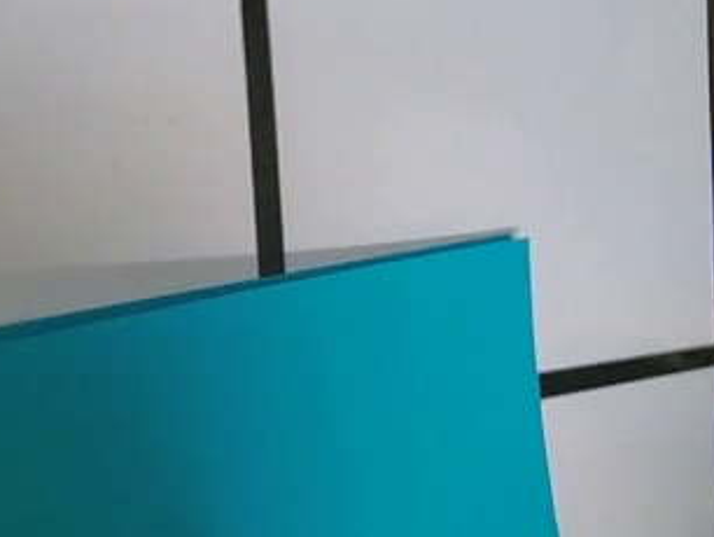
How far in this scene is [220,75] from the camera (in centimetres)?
10.4

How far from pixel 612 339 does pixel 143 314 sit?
3.37 inches

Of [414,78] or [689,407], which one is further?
[689,407]

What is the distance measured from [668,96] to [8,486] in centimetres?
12.8

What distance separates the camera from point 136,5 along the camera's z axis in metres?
0.097

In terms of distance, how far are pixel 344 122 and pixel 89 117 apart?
34 mm

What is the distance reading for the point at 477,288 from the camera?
128 millimetres

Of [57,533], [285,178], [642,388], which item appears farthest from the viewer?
[642,388]

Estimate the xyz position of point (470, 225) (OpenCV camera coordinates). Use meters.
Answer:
(0.015, -0.006, 0.130)

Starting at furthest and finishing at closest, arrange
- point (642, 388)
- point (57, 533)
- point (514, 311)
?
point (642, 388)
point (514, 311)
point (57, 533)

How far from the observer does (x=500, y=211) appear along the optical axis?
0.442 feet

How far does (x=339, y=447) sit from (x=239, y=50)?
0.154ft

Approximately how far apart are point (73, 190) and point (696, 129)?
0.119 m

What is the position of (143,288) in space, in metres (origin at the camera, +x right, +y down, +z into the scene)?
(-0.022, 0.002, 0.095)

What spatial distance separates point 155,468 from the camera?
9.2 cm

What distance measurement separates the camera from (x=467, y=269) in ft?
0.414

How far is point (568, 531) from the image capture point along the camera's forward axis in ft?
0.466

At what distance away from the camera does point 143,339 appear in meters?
0.092

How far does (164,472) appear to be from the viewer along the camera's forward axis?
0.304 feet

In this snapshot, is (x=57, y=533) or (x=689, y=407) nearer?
(x=57, y=533)

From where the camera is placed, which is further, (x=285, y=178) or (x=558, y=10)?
(x=558, y=10)

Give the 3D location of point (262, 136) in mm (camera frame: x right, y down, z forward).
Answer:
(-11, -15, 107)
